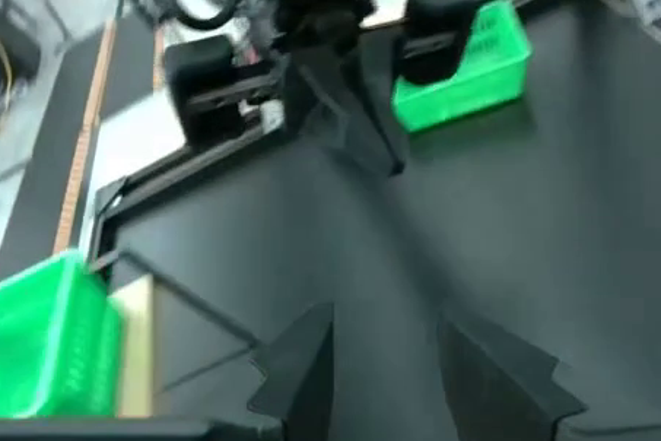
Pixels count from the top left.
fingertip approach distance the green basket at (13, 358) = 20.9 cm.
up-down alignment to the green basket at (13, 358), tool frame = Down: 15.5 cm.
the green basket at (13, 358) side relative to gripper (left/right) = Left.
